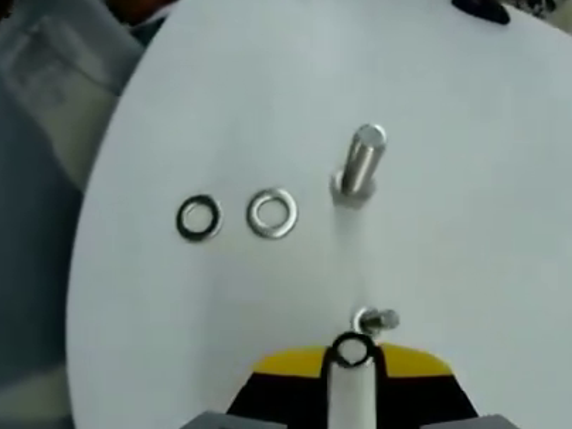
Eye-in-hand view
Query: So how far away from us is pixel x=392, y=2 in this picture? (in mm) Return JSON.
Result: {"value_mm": 326}
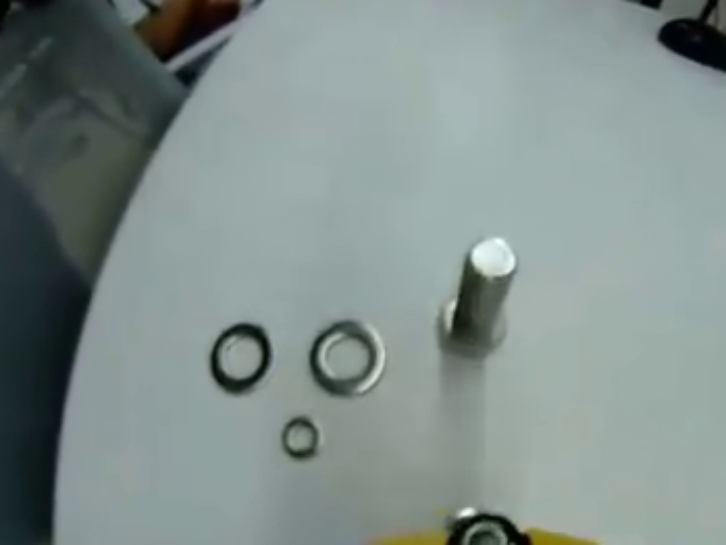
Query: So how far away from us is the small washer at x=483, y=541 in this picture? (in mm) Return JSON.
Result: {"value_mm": 109}
